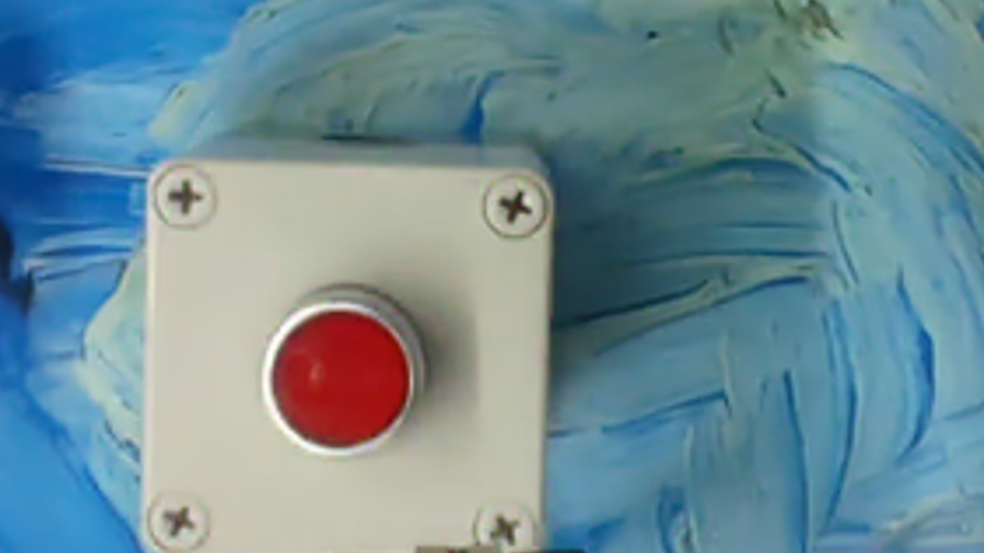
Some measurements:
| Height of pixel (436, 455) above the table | 3 inches |
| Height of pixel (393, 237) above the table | 3 inches |
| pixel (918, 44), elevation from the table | 0 inches |
